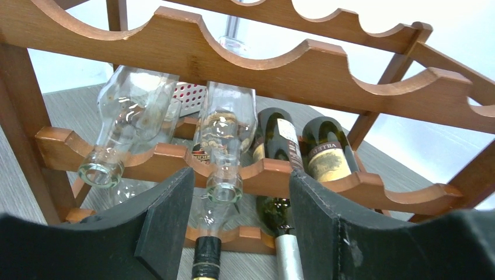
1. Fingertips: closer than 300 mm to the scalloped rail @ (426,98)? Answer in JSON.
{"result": true}
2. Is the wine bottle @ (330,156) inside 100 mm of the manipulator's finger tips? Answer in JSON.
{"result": false}
